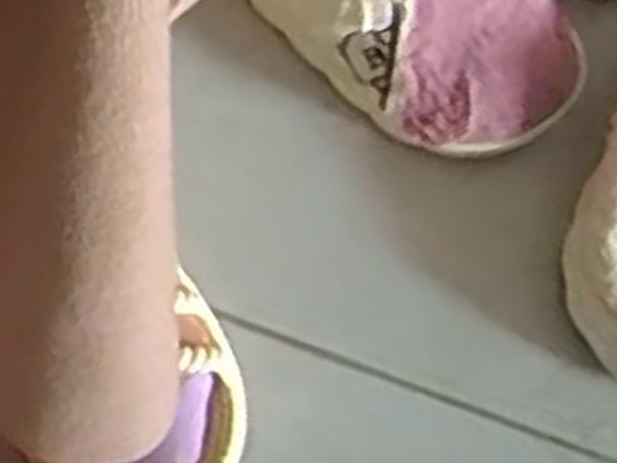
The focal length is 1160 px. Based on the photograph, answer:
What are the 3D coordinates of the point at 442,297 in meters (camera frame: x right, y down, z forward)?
(0.067, 0.035, 0.644)

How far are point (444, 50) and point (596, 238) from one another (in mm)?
118

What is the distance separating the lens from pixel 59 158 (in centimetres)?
25.8

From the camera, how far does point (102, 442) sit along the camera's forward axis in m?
0.344

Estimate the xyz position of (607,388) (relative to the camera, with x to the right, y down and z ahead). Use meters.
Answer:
(0.143, 0.079, 0.631)

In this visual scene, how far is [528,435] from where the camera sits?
2.027ft

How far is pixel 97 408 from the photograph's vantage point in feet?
1.086

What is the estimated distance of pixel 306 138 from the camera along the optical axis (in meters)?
0.654

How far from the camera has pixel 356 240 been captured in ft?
2.124

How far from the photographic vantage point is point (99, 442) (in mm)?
344

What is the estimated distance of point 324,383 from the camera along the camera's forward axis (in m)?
0.608

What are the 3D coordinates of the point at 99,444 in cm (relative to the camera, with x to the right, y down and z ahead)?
(-6.2, 6.4, 34.5)

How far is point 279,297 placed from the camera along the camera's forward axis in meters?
0.620

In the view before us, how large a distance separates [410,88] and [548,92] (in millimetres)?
70
